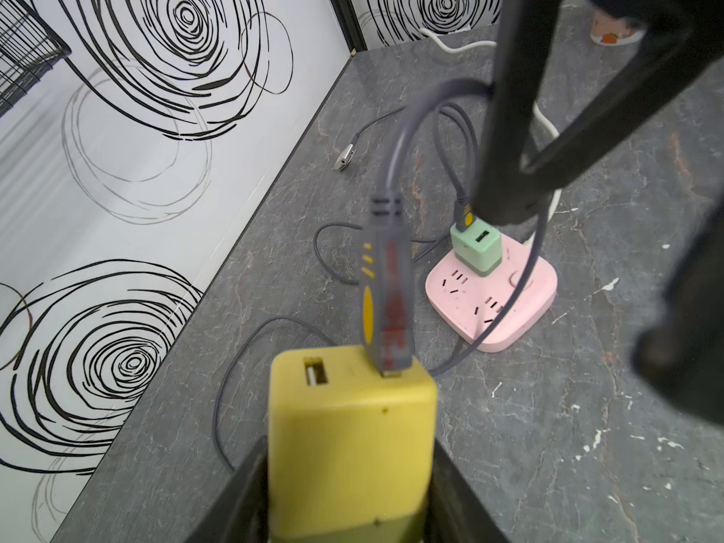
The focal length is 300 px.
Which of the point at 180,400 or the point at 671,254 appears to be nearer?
the point at 671,254

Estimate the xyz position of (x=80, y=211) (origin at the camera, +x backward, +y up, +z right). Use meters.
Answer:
(-0.392, 0.077, -0.382)

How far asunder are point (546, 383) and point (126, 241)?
559 mm

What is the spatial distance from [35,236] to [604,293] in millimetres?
638

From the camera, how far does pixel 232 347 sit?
16.91 inches

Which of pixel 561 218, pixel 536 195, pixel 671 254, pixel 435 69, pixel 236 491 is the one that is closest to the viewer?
pixel 236 491

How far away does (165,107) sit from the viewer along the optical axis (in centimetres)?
44.8

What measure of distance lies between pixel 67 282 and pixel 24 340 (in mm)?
82

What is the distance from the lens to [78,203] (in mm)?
389

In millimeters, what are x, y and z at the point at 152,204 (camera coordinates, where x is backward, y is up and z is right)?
(-459, 98, -328)

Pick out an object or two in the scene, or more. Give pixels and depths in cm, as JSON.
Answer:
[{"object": "yellow USB charger", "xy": [349, 423], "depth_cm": 6.8}]

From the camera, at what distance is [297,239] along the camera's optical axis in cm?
48.0

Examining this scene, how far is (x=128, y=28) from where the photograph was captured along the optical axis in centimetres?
39.4

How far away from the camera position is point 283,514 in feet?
0.230

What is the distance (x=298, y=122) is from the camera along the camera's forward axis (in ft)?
2.107

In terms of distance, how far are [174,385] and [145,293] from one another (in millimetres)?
149

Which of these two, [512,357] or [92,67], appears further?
[92,67]

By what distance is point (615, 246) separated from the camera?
30.0cm
